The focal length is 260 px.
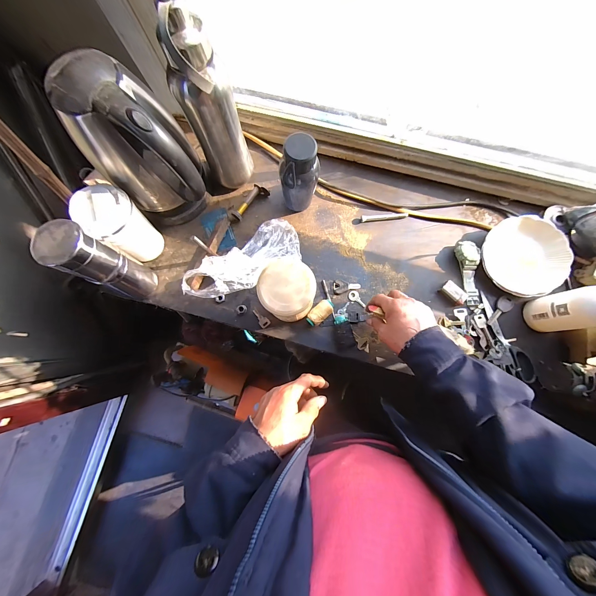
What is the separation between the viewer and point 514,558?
16.0 cm

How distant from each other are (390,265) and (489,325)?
0.683 ft

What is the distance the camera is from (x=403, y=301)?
0.395 meters

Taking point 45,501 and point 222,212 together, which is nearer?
point 222,212

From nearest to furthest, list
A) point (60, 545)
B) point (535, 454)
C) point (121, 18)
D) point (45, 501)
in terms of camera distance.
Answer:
point (535, 454) < point (121, 18) < point (60, 545) < point (45, 501)

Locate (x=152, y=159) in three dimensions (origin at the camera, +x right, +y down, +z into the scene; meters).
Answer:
(-0.207, -0.197, 0.373)

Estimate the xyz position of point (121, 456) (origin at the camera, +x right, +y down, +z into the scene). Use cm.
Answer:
(-71.5, 64.0, 105.9)

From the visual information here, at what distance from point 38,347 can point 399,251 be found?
1031 mm

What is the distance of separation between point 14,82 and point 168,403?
3.458 feet

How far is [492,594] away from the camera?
15.6 centimetres

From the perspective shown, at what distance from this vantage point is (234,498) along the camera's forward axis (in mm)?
294

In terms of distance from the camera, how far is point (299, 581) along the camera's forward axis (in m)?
0.167

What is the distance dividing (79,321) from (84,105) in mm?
735

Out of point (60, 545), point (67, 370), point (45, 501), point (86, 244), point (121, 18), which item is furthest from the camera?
point (45, 501)

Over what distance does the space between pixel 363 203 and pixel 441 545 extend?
19.59 inches

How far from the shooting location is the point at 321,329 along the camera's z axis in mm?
482

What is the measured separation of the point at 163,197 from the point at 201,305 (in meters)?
0.194

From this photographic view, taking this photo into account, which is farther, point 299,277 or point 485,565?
point 299,277

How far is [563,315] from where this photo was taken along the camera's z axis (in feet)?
1.353

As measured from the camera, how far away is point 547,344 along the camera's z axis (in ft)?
1.544

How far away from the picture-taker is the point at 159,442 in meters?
1.117

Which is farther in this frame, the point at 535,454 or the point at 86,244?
the point at 86,244

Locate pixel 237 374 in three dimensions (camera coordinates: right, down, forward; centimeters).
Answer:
(-18.3, 23.2, 79.5)
